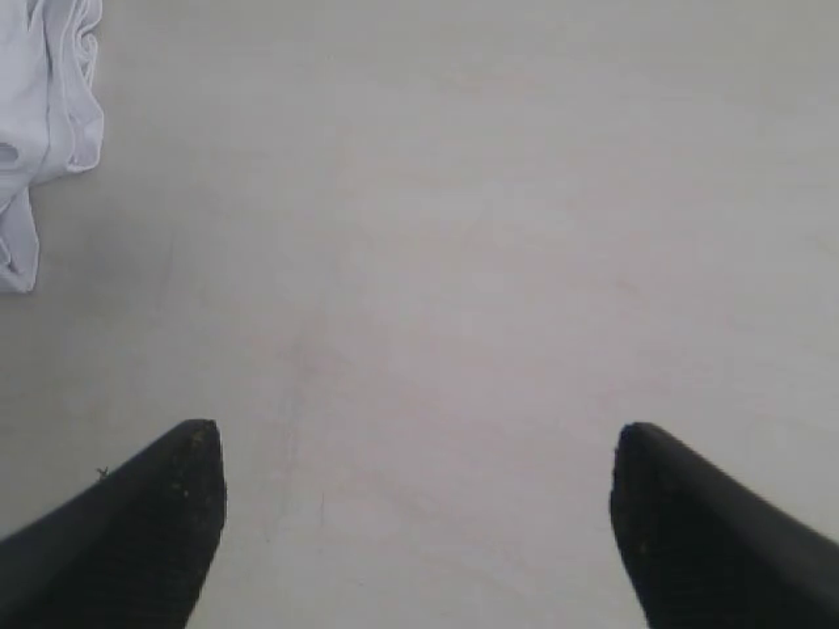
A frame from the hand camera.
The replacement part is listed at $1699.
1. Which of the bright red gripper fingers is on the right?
Neither finger is red; they're black.
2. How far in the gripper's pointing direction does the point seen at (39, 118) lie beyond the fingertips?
27.7 centimeters
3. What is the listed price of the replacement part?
The replacement part is listed at $1699.
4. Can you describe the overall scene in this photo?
A camera looks down at a mostly bare, pale greyish surface. Some crumpled, light-coloured cloth pokes in at the upper left, and two dark gripper fingers reach in from the bottom corners.
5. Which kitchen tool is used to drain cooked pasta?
A colander.
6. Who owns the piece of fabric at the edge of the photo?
The photo can't tell me who owns the fabric.
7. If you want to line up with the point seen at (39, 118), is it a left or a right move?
left
